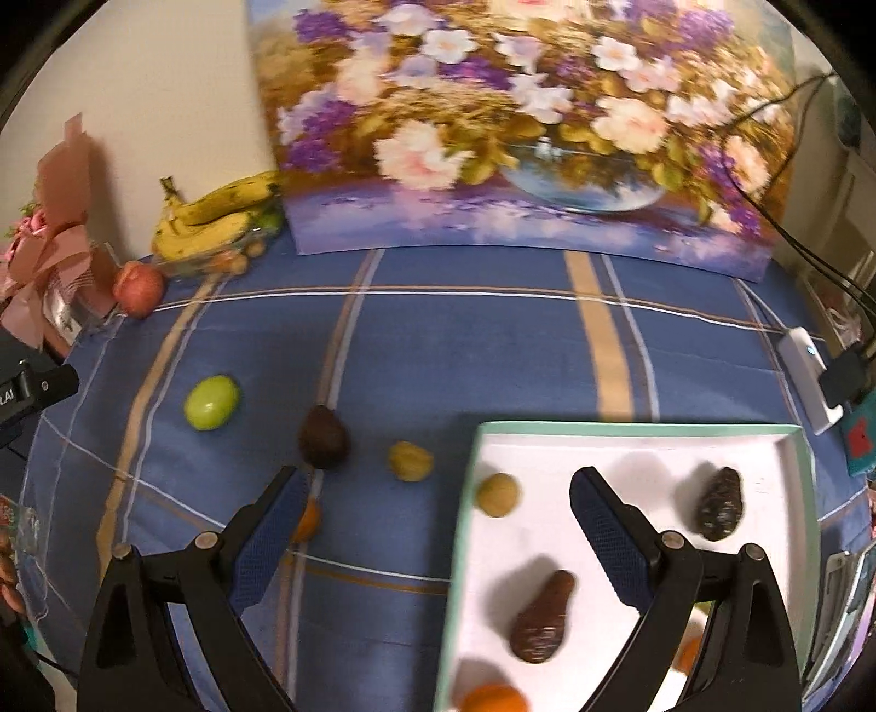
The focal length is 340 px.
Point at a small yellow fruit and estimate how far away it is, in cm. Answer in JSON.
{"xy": [409, 461], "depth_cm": 19.4}
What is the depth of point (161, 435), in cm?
23.4
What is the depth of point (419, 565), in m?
0.177
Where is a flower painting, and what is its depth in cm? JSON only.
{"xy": [520, 126], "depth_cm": 22.8}
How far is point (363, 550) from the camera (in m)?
0.183
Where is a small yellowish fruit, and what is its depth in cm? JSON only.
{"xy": [496, 493], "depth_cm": 17.6}
